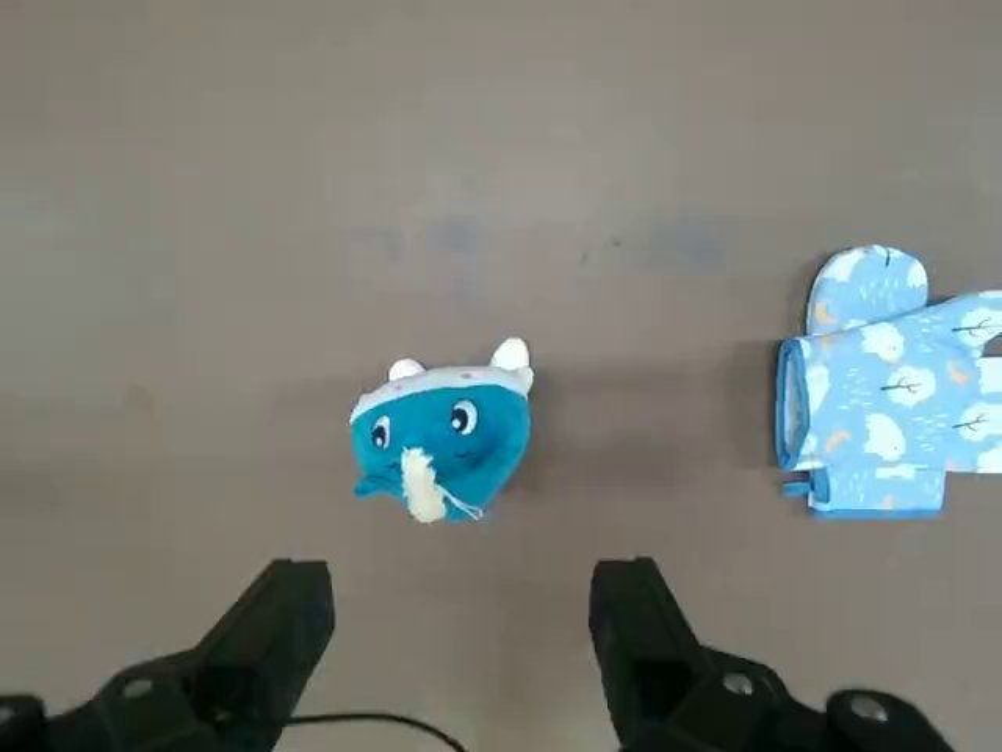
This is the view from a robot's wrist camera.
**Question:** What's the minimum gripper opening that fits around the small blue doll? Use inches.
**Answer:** The small blue doll: about 5.4 in.

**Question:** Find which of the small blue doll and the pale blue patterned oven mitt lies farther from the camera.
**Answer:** The pale blue patterned oven mitt is the farther one.

